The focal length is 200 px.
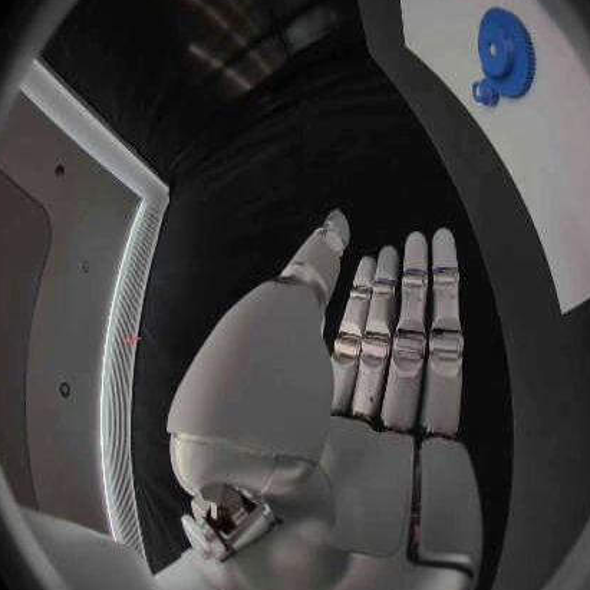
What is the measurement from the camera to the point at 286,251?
2.535ft

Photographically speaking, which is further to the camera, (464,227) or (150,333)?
(150,333)

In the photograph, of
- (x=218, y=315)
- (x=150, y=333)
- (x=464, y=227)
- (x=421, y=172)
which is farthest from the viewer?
(x=150, y=333)

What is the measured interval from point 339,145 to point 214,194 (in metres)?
0.810

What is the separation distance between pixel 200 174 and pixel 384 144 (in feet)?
4.361

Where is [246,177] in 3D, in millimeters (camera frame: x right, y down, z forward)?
(-288, -544, 1033)

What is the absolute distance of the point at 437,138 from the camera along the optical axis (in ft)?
0.701

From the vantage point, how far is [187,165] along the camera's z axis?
1396 mm

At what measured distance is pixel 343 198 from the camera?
710 mm

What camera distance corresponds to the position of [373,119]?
2.428 feet

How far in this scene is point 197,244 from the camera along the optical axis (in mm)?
1086

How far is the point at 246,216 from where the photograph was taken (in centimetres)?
94.1

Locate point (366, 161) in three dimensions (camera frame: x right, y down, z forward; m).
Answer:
(0.293, -0.452, 0.705)

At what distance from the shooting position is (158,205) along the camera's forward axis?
142.7 centimetres

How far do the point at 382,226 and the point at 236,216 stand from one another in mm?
732

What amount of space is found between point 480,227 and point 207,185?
146.9 cm

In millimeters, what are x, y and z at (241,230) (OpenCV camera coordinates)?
(-265, -256, 927)

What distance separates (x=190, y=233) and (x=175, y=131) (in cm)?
69.5

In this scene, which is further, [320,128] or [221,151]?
[221,151]

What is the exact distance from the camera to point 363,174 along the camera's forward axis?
697mm

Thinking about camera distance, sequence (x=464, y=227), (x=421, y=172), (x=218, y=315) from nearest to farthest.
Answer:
(x=464, y=227)
(x=421, y=172)
(x=218, y=315)

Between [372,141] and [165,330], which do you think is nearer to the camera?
[372,141]

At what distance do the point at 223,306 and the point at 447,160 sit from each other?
34.61 inches
